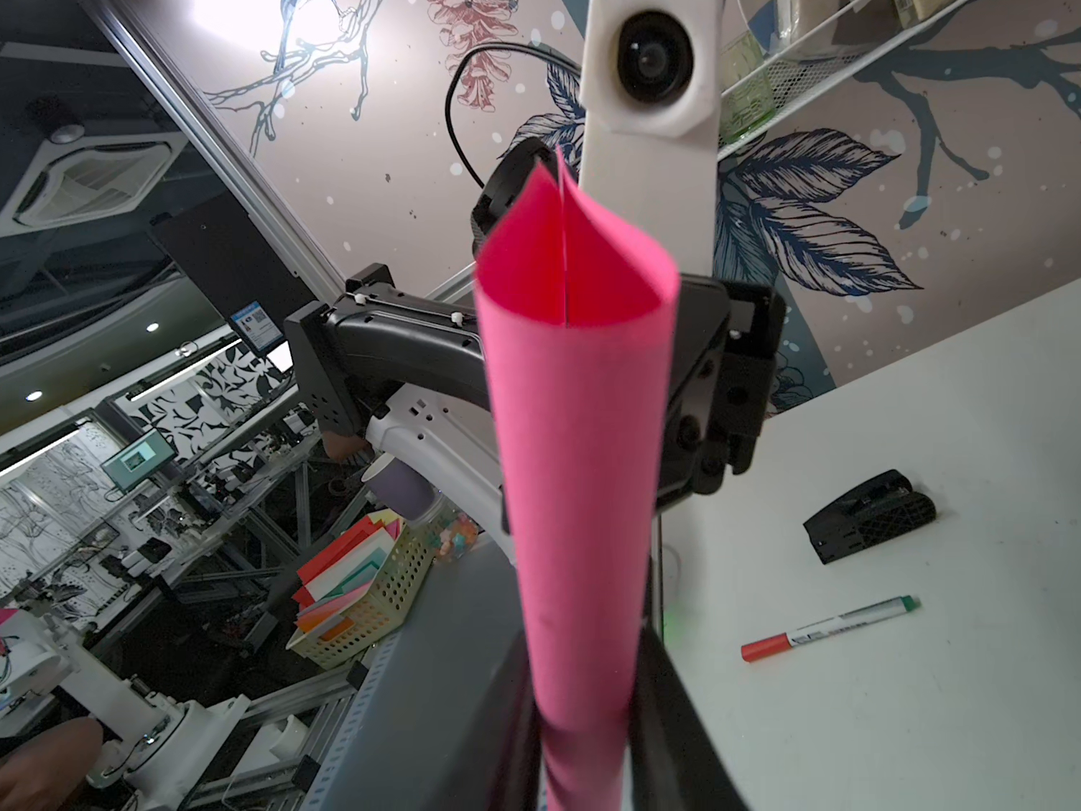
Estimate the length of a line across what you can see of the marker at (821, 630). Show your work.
Physical size ~ 14.4 cm
Endpoints: (742, 655), (917, 600)
Size in the image = sqrt((917 - 742)**2 + (655 - 600)**2) = 183 px
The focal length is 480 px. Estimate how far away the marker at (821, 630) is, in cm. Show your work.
Depth = focal length * physical size / size in the image = 480 * 14.4 / 183 = 37.8 cm
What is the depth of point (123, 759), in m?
0.71
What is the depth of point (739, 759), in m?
0.37
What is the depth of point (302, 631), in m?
0.79
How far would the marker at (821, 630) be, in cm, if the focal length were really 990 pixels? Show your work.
Depth = focal length * physical size / size in the image = 990 * 14.4 / 183 = 77.9 cm
